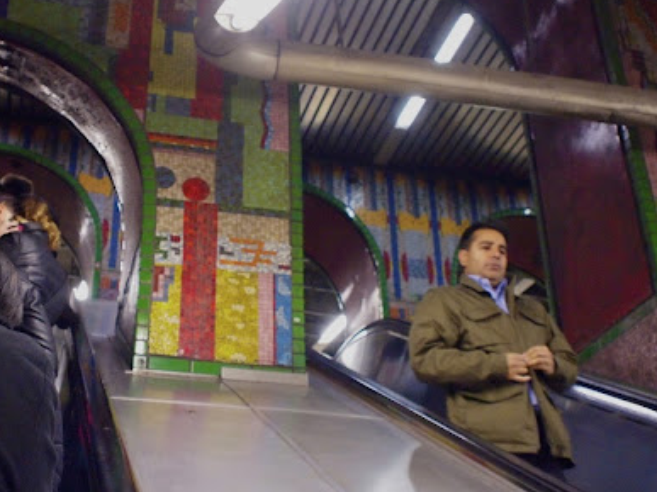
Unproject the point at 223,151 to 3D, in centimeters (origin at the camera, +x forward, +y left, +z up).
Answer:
(486, 76, 68)

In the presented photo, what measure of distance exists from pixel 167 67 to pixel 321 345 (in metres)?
5.48

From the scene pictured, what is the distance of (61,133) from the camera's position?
8919 mm

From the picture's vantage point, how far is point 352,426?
3291 millimetres

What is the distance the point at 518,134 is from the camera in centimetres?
1050

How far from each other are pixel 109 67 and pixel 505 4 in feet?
12.5

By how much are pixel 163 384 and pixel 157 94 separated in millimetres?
2136

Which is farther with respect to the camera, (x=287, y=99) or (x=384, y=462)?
(x=287, y=99)

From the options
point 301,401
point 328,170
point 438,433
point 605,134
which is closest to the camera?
point 438,433

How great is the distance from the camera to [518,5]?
6.46 meters

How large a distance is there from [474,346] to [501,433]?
0.35 m

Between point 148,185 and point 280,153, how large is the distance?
1.03 metres

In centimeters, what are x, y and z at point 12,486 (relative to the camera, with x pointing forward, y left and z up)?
(92, 43, -33)

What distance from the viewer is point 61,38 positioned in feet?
15.2

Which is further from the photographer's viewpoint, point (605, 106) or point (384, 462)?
point (605, 106)

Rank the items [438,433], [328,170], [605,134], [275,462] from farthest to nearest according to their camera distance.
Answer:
[328,170], [605,134], [438,433], [275,462]

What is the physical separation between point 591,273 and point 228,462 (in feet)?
14.3

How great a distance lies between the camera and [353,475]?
2415 millimetres

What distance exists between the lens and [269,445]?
8.64ft

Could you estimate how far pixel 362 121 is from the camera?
392 inches

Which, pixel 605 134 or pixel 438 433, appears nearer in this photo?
pixel 438 433

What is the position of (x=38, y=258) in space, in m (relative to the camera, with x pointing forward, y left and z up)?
(3.17, 1.39, -0.06)

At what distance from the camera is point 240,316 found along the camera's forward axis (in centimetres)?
455
